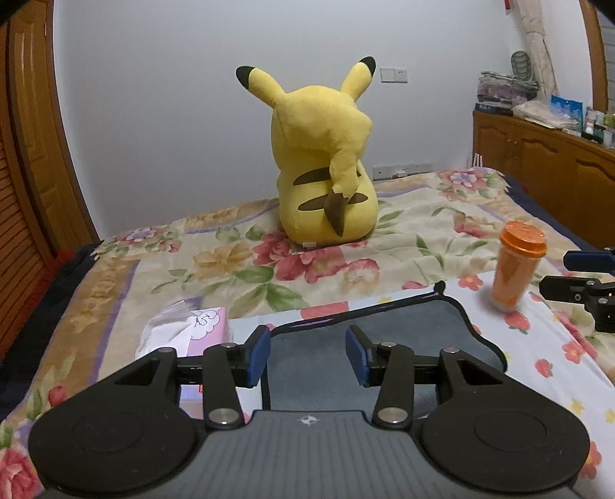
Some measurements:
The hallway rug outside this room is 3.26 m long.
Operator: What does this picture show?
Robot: It shows a room with a floral-covered surface on which a few items are set out, seen from just behind a black gripper.
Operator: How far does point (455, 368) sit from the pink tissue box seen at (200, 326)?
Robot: 337 millimetres
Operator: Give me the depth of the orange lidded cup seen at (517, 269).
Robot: Around 341 millimetres.
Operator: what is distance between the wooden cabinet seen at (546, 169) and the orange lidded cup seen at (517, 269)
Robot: Estimated: 1268 millimetres.
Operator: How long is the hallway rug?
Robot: The hallway rug is 3.26 m long.
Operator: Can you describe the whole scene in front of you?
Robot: A surface covered with a floral cloth holds a yellow plush with its back turned, a pink and white tissue box, a dark grey mat with black edging and an orange lidded cup. Behind it is a plain pale wall, with a wooden cabinet holding assorted items on the right. Black gripper parts show at the bottom of the view.
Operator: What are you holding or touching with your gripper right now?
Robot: Nothing, it looks empty.
